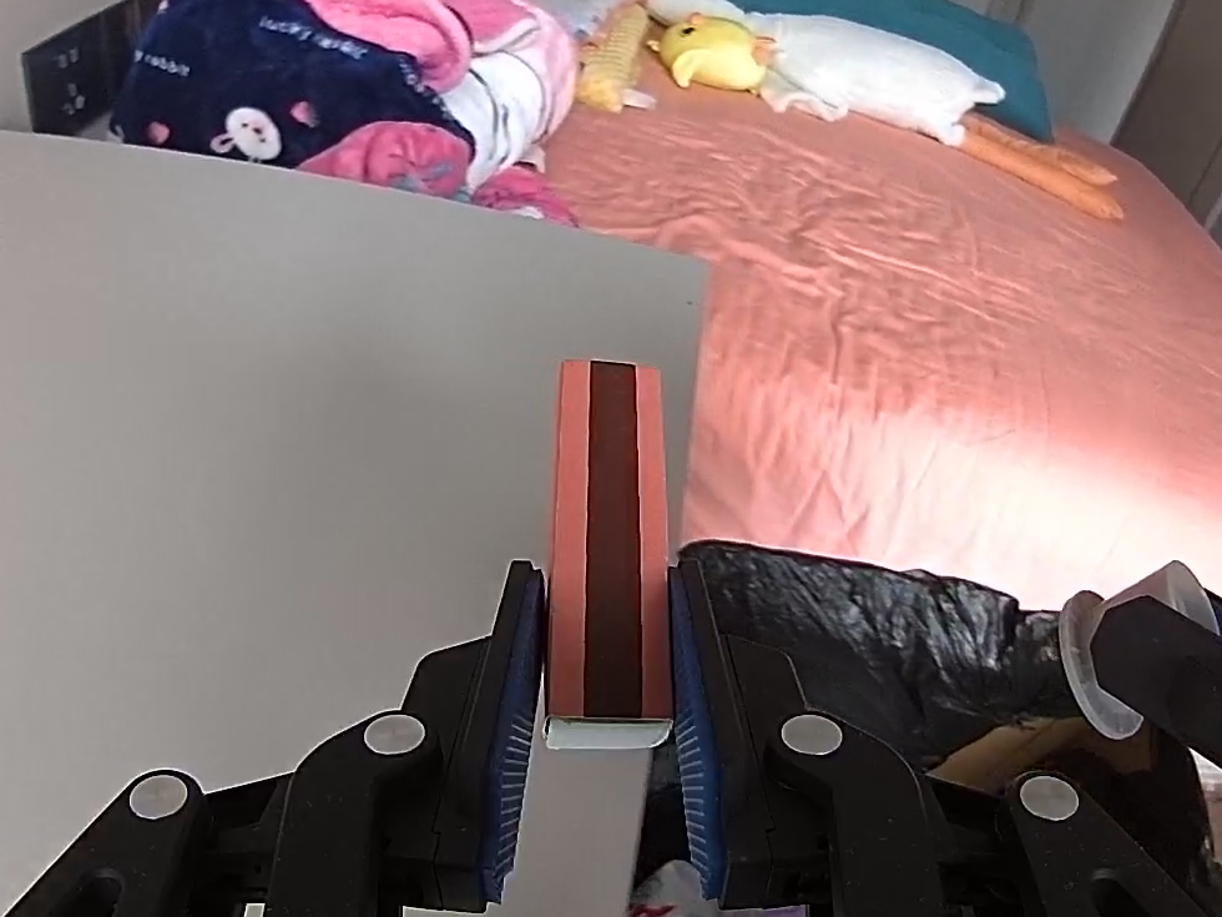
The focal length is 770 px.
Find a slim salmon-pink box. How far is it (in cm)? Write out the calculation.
Pixel: (606, 533)
Endpoints: (551, 542), (669, 545)
Span in pixels = √((669 - 551)² + (545 - 542)²) = 118 px
True span ≈ 1.8 cm
Depth = focal length · true span / span in pixels = 770 · 1.8 / 118 = 11.7 cm
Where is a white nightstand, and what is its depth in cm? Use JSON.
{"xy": [106, 436], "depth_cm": 24.0}
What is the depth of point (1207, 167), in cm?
202.4
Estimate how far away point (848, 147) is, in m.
1.281
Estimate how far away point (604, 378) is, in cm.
13.5
